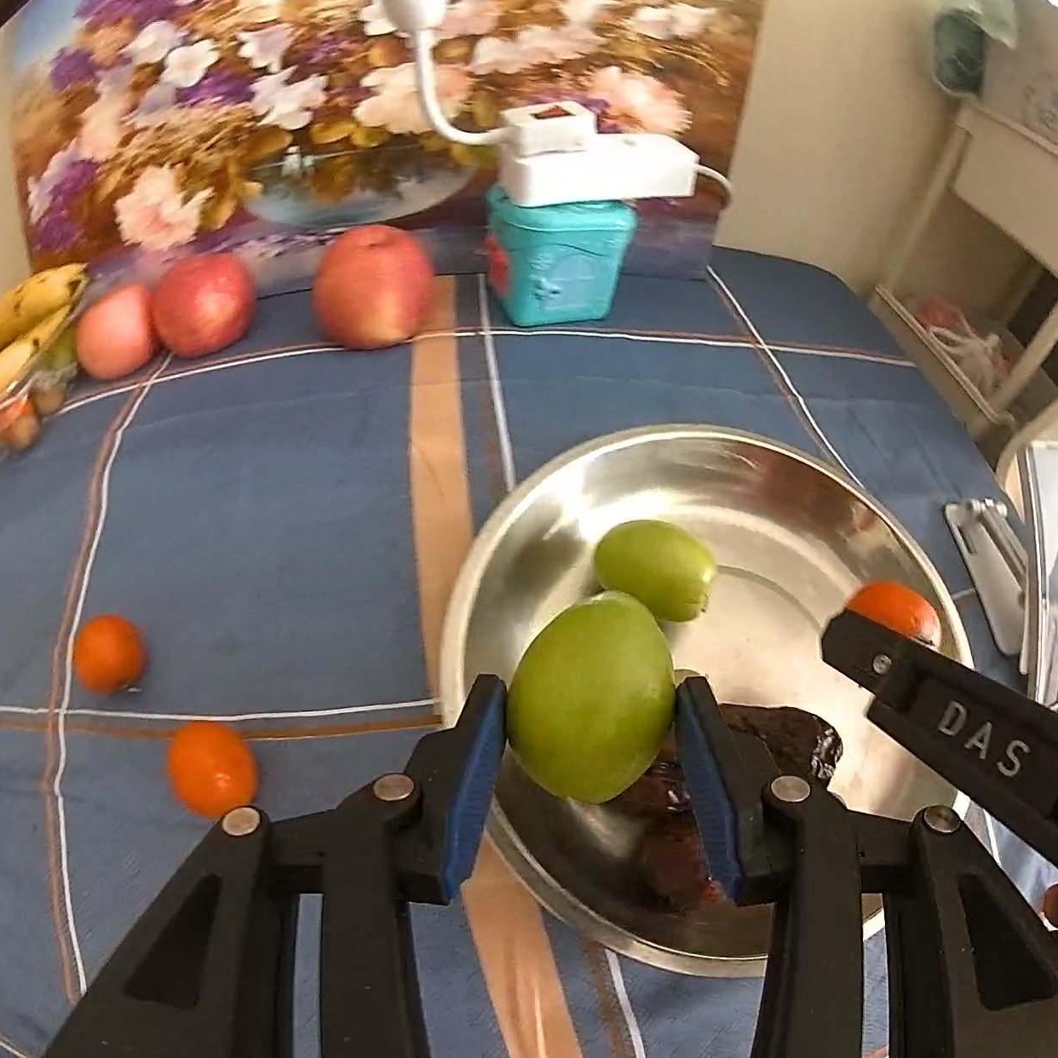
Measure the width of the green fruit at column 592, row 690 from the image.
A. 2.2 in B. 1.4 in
B

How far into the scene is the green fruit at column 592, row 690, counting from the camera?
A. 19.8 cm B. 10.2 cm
B

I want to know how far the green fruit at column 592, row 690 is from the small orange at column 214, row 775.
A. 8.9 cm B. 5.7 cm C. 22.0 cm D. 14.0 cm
D

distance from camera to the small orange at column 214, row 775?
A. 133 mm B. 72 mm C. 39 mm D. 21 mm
A

